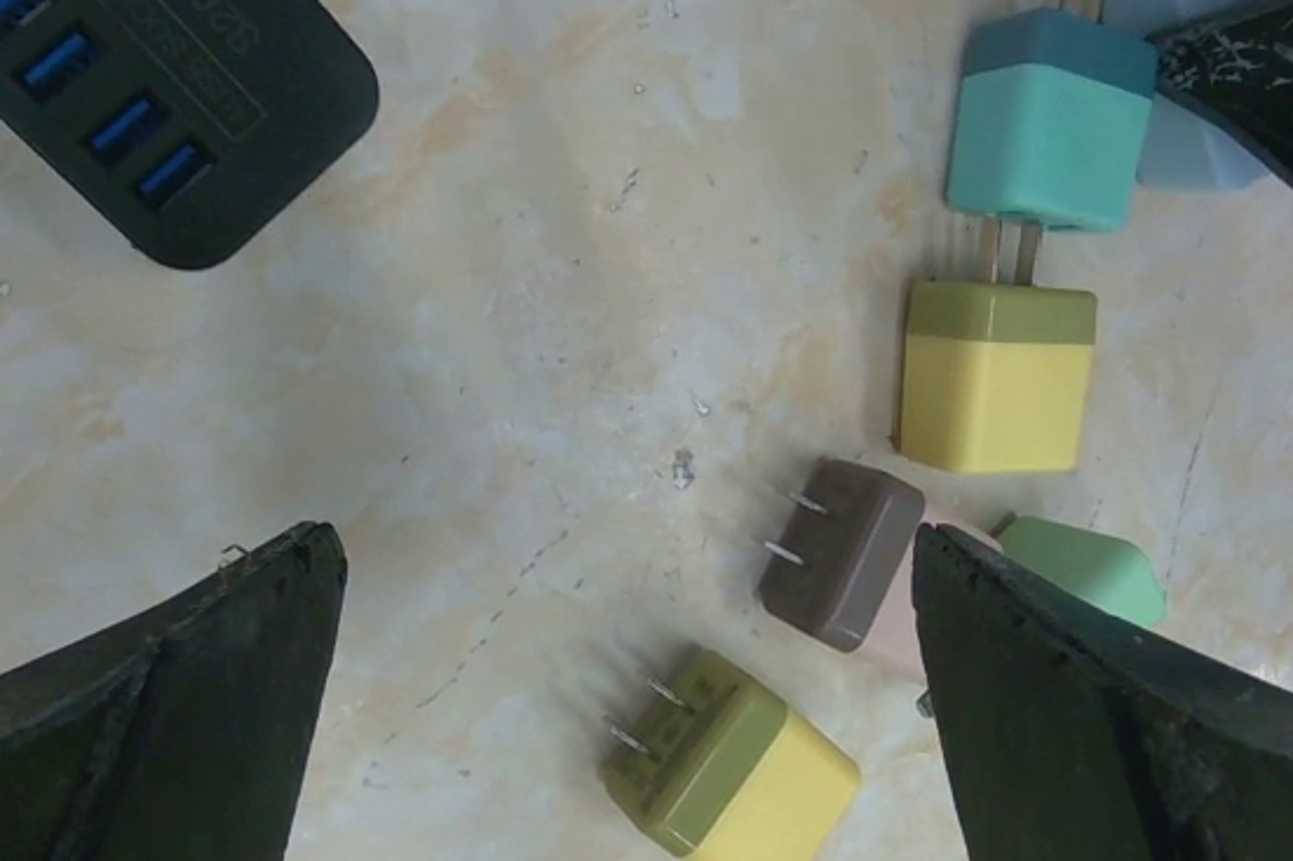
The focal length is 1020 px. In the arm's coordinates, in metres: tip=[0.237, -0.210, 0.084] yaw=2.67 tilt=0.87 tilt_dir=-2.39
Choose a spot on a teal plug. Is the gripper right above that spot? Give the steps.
Teal plug: at (1052, 113)
Spot straight below the gripper: (497, 487)
Gap right in the picture ≈ 0.124 m
Gap up in the picture ≈ 0.083 m
Picture right, in the arm's axes = (cos(yaw), sin(yaw)) = (cos(2.67), sin(2.67)) = (-0.891, 0.454)
Picture up, in the arm's axes = (-sin(yaw), cos(yaw)) = (-0.454, -0.891)
Move = gap right × picture right + gap up × picture up = 0.124 × (-0.891, 0.454) + 0.083 × (-0.454, -0.891) = (-0.148, -0.018) m
Goal = tip + move = (0.237, -0.210) + (-0.148, -0.018) = (0.089, -0.228) m
Length of the move = √((-0.148)² + (-0.018)²) = 0.149 m
Lined up (within 0.02 m)? 0.149 ≥ 0.02, so no
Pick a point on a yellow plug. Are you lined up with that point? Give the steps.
Yellow plug: at (728, 777)
Spot straight below the gripper: (497, 487)
Gap right in the picture ≈ 0.044 m
Gap up in the picture ≈ -0.063 m
Picture right, in the arm's axes = (cos(yaw), sin(yaw)) = (cos(2.67), sin(2.67)) = (-0.891, 0.454)
Picture up, in the arm's axes = (-sin(yaw), cos(yaw)) = (-0.454, -0.891)
Move = gap right × picture right + gap up × picture up = 0.044 × (-0.891, 0.454) + (-0.063) × (-0.454, -0.891) = (-0.011, 0.076) m
Goal = tip + move = (0.237, -0.210) + (-0.011, 0.076) = (0.226, -0.134) m
Length of the move = √((-0.011)² + 0.076²) = 0.077 m
Lined up (within 0.02 m)? 0.077 ≥ 0.02, so no
